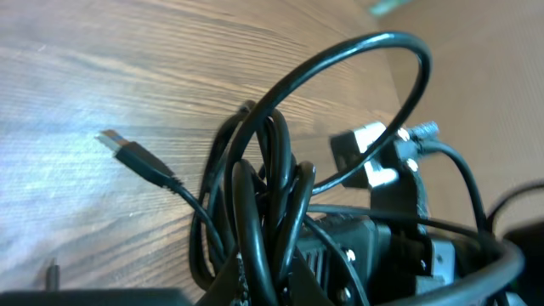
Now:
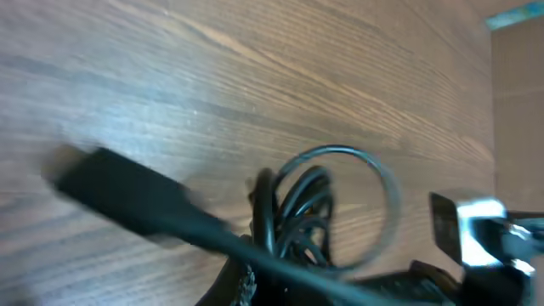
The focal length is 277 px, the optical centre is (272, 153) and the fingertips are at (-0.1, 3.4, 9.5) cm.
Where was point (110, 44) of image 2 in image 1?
out of view
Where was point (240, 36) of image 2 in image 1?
[128, 58]
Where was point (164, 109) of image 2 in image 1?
[59, 138]
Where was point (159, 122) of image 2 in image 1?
[57, 152]
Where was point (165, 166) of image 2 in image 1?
[75, 192]
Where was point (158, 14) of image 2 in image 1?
[32, 50]
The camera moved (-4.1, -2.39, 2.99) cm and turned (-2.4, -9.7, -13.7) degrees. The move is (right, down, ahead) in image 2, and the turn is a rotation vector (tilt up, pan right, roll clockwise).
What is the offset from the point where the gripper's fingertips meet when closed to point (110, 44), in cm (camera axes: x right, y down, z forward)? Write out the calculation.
Same point in image 1: out of view, so can't triangulate
Estimated depth: about 20.9 cm
Right of the camera: about -12.4 cm
Down from the camera: about -8.3 cm
Offset = (right, down, depth) - fingertips = (-12.4, -8.3, 20.9) - (-0.1, 3.4, 9.5) = (-12.3, -11.7, 11.4) cm
Between the fingers? no
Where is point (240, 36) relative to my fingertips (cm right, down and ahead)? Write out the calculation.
Same point in image 1: (128, 58)
Lens distortion: small
With the camera's turn undone = (128, 58) rotated by (2.4, 9.7, 13.7) degrees = (207, 27)
Parallax in x = 207 - 240 = -33 px
Pixels from centre = 207 - 272 = -65 px
Depth = (focal length * move right - pixels from centre * move ahead) / parallax = (277 * (-4.1) - (-65) * 2.99) / (-33) = (-1135.7 - (-194.35)) / (-33) = -941.35 / (-33) = 28.5 cm
Right of the camera = (x - centre x) * depth / focal length = (240 - 272) * 28.5 / 277 = -3.3 cm
Down from the camera = (y - centre y) * depth / focal length = (36 - 153) * 28.5 / 277 = -12.0 cm
Offset = (right, down, depth) - fingertips = (-3.3, -12.0, 28.5) - (-0.1, 3.4, 9.5) = (-3.2, -15.4, 19.0) cm
Between the fingers? no
